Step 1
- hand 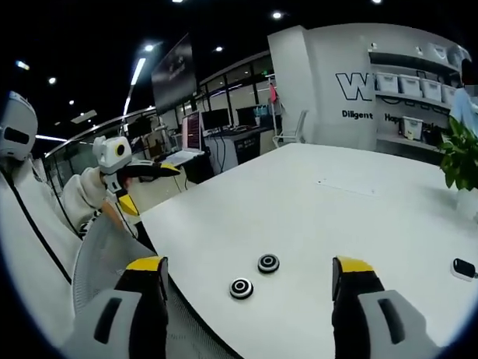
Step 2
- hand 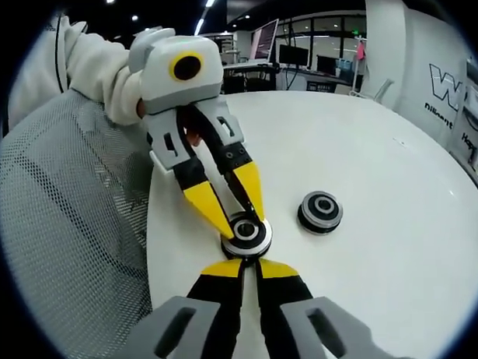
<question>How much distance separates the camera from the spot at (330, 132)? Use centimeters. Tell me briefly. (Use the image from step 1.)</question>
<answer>The spot at (330, 132) is at a depth of 115 cm.</answer>
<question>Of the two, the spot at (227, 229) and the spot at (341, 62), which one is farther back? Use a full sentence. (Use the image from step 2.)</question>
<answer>Of the spot at (227, 229) and the spot at (341, 62), the more remote from the camera is the spot at (341, 62).</answer>
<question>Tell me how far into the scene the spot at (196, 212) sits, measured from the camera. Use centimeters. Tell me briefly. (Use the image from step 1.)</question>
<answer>The spot at (196, 212) sits 55 cm from the camera.</answer>
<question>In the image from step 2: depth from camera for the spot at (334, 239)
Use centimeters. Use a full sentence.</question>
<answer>Measured from the camera, the spot at (334, 239) is 13 cm away.</answer>
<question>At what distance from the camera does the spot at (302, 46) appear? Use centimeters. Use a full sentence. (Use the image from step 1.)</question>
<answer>The picture puts the spot at (302, 46) at a depth of 178 cm.</answer>
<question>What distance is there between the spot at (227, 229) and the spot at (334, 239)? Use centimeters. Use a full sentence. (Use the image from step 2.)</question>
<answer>Measured in 3D, the distance from the spot at (227, 229) to the spot at (334, 239) is 10 cm.</answer>
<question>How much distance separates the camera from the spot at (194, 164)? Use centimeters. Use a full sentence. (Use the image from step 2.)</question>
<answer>Measured from the camera, the spot at (194, 164) is 12 cm away.</answer>
